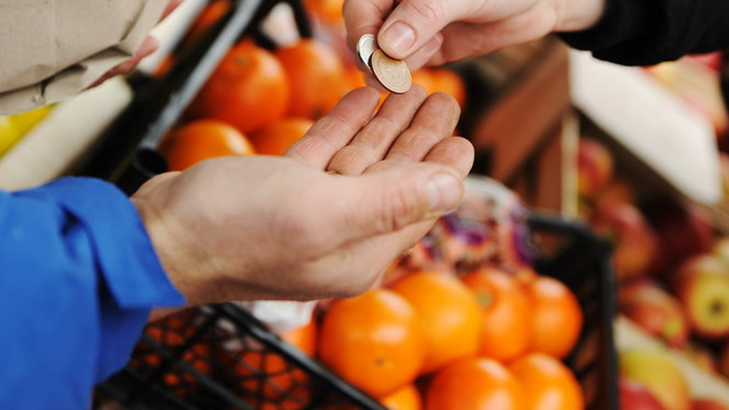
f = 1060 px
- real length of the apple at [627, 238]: 8.5 centimeters
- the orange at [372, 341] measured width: 6.9 centimeters
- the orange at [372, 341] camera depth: 65.2 centimeters
